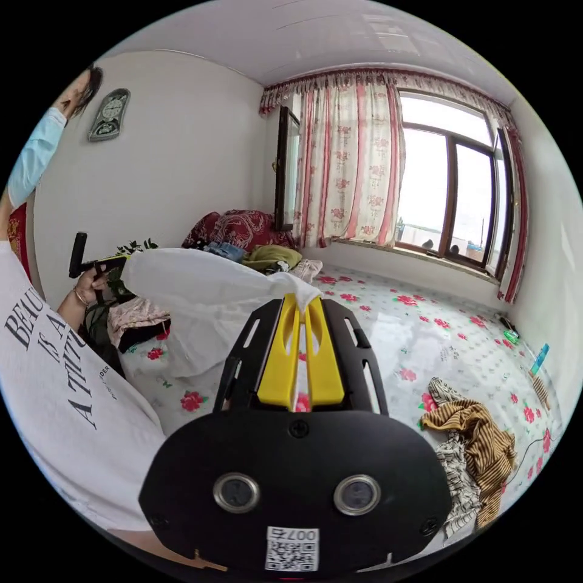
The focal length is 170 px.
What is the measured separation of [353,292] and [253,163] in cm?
251.9

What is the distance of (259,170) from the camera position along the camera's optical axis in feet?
7.841

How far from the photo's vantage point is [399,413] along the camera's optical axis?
1.957 feet

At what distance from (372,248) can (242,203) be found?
208.6 centimetres

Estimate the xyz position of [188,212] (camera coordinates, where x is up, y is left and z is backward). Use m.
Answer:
(1.089, 1.334, -1.775)

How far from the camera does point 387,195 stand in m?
1.802

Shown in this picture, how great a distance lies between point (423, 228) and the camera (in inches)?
75.70

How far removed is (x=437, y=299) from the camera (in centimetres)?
173.6

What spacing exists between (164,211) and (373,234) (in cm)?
270.5

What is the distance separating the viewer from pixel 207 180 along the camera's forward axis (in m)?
1.779

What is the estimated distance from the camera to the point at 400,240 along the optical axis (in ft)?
7.114

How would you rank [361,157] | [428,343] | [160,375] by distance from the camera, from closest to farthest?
[160,375] < [428,343] < [361,157]

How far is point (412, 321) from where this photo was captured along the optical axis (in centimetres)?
131.6

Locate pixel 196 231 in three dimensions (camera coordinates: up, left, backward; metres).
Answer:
(0.871, 1.275, -1.941)

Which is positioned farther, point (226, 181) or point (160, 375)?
point (226, 181)

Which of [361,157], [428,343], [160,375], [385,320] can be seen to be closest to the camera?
[160,375]

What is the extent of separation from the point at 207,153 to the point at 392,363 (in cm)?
292.6

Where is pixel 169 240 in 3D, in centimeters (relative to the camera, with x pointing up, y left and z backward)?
(71.0, 152.4, -171.1)

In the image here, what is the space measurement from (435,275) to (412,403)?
1941mm

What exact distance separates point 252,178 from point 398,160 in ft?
7.188

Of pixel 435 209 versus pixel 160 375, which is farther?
pixel 435 209

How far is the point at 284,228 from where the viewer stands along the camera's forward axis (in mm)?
2405

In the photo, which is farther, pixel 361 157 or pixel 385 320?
pixel 361 157
